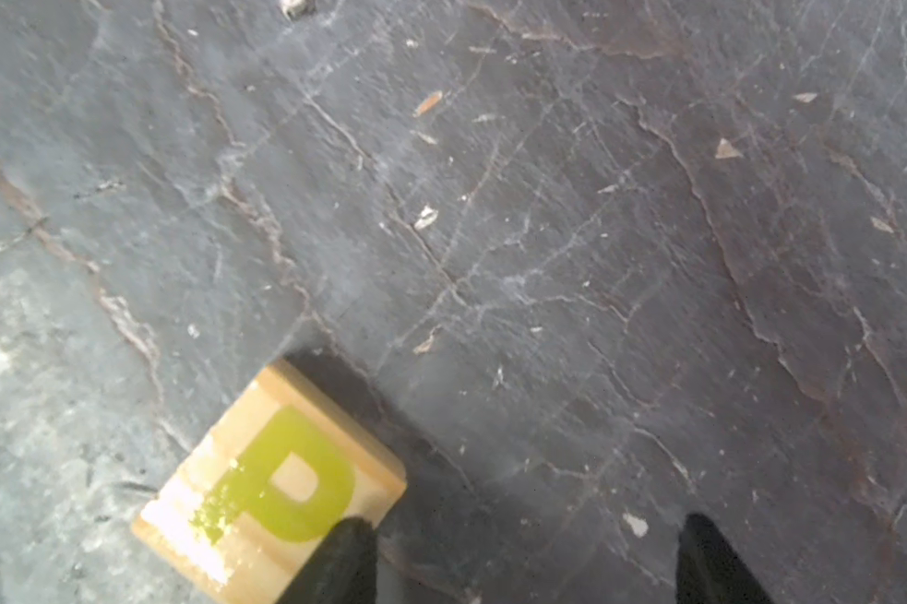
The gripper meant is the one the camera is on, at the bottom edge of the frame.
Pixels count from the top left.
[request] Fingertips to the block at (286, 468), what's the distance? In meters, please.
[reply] 0.041
